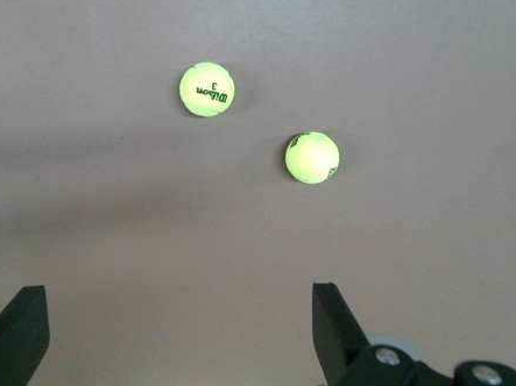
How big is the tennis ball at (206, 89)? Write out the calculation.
Actual span ~ 6.6 cm
Endpoints: (194, 65), (218, 113)
Span in pixels = sqrt((218 - 194)**2 + (113 - 65)**2) = 54 px
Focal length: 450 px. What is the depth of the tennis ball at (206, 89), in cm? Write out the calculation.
Depth = focal length * actual span / span in pixels = 450 * 6.6 / 54 = 55.0 cm
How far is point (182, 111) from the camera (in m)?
0.613
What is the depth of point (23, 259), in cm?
63.9
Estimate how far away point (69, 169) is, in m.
0.621
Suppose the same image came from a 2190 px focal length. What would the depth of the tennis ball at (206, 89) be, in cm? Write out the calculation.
Depth = focal length * actual span / span in pixels = 2190 * 6.6 / 54 = 267.7 cm
